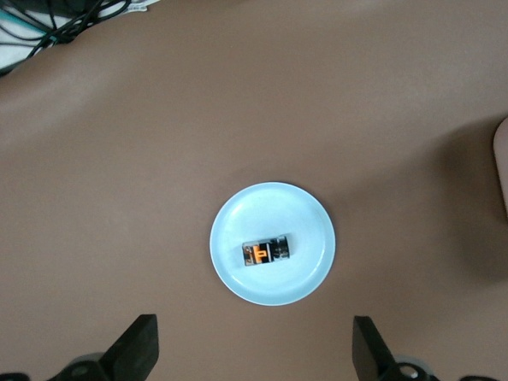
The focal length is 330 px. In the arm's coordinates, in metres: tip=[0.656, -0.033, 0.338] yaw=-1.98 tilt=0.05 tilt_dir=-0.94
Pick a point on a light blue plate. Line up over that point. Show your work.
Light blue plate: at (268, 209)
Where the gripper would land: (264, 242)
Offset right in the picture ≈ 0.008 m
Offset up in the picture ≈ 0.045 m
Picture right, in the arm's axes = (cos(yaw), sin(yaw)) = (cos(-1.98), sin(-1.98)) = (-0.398, -0.917)
Picture up, in the arm's axes = (-sin(yaw), cos(yaw)) = (0.917, -0.398)
Move = offset right * picture right + offset up * picture up = 0.008 * (-0.398, -0.917) + 0.045 * (0.917, -0.398) = (0.038, -0.025) m
New position = tip + move = (0.656, -0.033) + (0.038, -0.025) = (0.694, -0.058) m
Distance to move = sqrt(0.038^2 + (-0.025)^2) = 0.045 m
Lined up before moving (within 0.02 m)? 0.045 >= 0.02, so no
